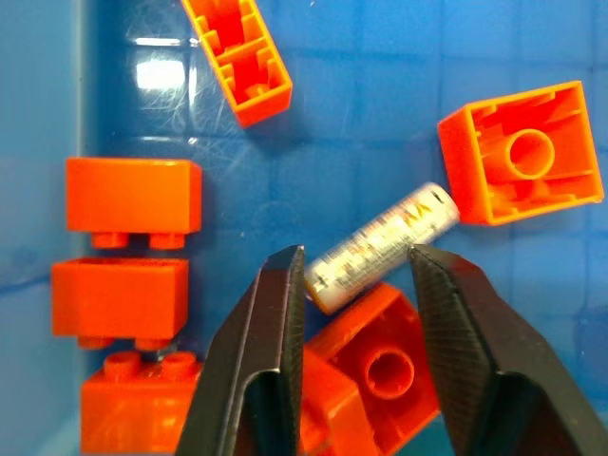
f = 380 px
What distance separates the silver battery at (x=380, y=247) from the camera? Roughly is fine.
11 centimetres
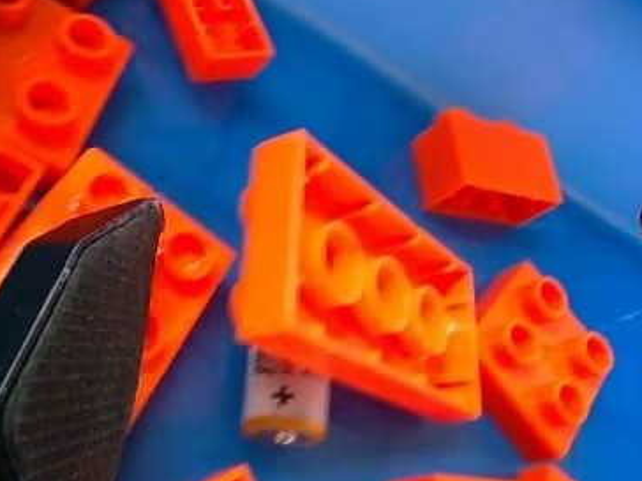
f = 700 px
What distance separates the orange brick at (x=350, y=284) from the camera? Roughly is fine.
12 centimetres
